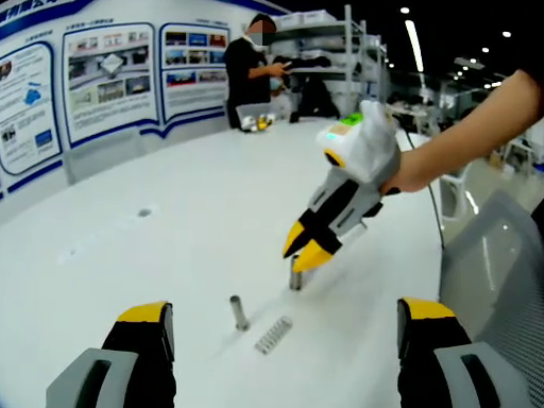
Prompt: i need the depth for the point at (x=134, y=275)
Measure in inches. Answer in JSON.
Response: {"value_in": 12.3}

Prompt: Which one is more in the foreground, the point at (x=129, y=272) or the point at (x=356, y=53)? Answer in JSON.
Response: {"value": "point at (x=129, y=272)"}

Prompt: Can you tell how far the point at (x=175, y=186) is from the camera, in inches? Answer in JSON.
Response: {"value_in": 24.5}

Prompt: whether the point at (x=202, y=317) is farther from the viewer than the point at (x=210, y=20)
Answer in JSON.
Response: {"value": false}

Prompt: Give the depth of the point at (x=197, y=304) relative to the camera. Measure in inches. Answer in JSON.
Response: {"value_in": 10.9}

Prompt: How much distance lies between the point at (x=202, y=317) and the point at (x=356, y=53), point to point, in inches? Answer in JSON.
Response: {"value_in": 125.8}

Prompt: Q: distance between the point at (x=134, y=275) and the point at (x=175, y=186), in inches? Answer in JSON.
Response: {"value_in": 14.1}

